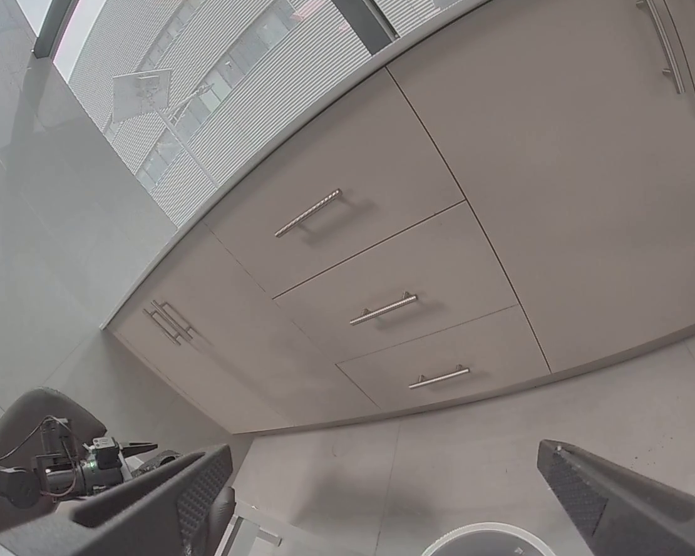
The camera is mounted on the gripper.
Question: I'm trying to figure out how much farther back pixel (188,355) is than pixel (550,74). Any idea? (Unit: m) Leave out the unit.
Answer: 0.640

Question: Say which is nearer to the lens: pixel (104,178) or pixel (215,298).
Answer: pixel (215,298)

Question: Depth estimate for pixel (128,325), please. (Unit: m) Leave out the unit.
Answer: 0.988

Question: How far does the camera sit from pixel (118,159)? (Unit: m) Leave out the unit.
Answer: 1.278

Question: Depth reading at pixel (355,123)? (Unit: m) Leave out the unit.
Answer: 0.438

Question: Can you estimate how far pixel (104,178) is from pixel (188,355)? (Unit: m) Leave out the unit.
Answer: 0.908

